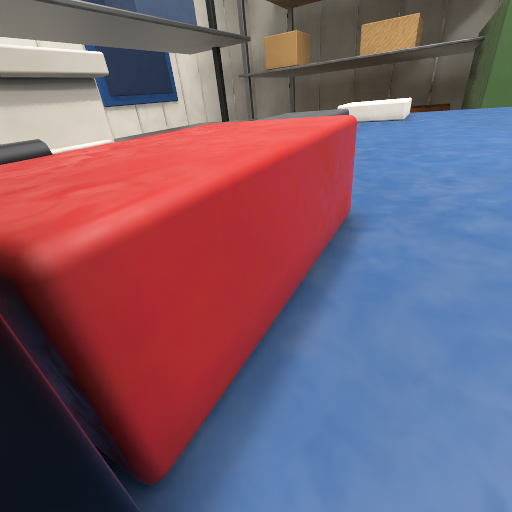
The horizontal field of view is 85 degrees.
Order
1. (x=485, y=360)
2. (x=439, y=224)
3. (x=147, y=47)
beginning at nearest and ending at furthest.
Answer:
1. (x=485, y=360)
2. (x=439, y=224)
3. (x=147, y=47)

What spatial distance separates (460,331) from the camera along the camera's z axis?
8.41 inches

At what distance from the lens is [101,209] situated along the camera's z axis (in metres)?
0.101

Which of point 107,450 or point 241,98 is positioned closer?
point 107,450

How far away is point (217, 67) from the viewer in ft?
7.185

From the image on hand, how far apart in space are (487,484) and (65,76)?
128.0 centimetres

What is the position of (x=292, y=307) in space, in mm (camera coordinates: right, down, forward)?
(34, 47, 256)

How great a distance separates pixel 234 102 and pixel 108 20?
14.132 feet

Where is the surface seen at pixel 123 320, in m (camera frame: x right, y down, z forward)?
(-0.049, 0.024, 0.103)

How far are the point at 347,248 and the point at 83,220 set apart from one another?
0.300m

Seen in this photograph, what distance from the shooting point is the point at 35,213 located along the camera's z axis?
104 mm

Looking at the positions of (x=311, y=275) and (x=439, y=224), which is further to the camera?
(x=439, y=224)

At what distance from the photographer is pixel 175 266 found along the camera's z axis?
0.121 m

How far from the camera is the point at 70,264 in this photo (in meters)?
0.084

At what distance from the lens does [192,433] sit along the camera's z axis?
0.510 feet

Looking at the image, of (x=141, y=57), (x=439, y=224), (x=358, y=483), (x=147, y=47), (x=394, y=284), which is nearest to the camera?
(x=358, y=483)

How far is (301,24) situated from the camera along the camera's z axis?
4779mm

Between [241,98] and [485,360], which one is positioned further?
[241,98]

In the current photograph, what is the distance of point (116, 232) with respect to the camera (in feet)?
0.313

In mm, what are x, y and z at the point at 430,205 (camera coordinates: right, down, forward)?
(272, -79, 433)

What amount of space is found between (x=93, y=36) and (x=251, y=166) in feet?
6.419

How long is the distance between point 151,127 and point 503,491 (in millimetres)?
4337

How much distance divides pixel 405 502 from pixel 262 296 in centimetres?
13.0
